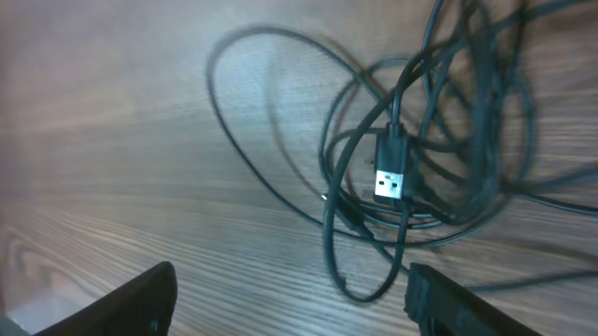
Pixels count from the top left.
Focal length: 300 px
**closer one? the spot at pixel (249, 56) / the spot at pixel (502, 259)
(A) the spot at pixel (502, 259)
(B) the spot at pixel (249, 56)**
A

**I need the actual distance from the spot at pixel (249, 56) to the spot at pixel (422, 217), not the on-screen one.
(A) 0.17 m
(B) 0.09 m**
A

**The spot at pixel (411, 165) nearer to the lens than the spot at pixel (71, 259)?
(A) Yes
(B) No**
A

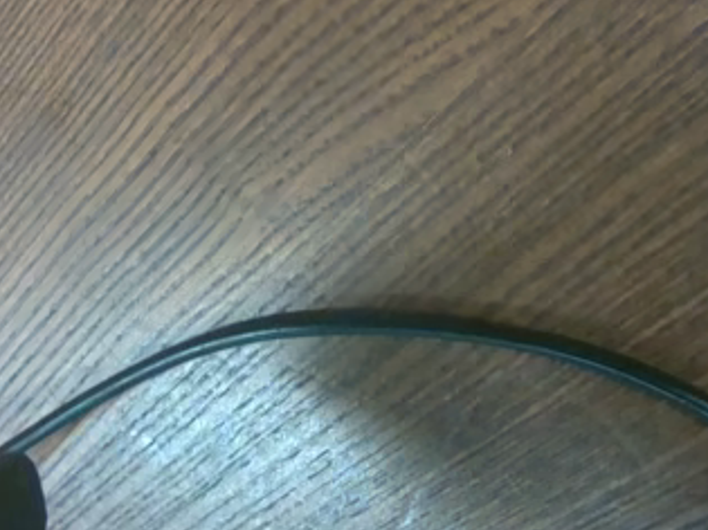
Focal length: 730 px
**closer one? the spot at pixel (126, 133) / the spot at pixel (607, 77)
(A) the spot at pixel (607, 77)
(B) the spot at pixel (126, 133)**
A

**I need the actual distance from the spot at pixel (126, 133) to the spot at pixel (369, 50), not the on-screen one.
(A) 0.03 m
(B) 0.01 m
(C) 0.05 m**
C

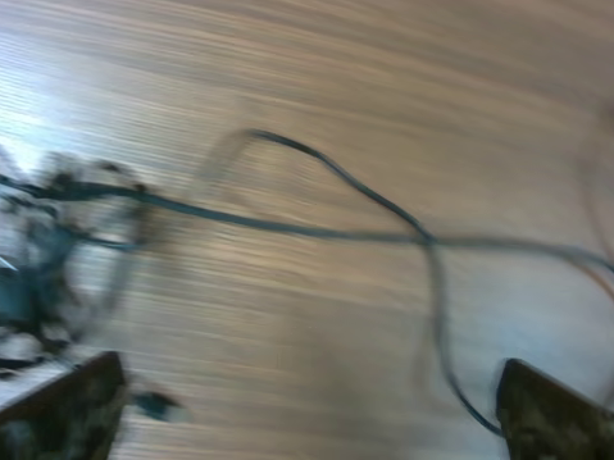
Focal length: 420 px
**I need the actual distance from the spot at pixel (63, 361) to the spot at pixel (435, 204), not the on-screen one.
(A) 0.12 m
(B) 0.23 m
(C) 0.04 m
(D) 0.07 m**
B

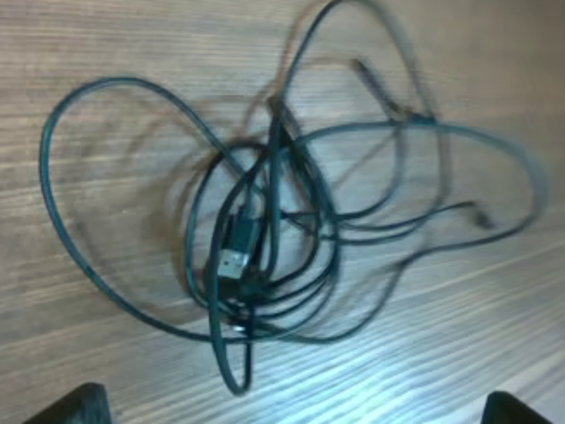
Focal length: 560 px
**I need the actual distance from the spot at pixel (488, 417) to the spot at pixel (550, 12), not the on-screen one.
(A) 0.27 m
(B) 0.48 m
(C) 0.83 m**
B

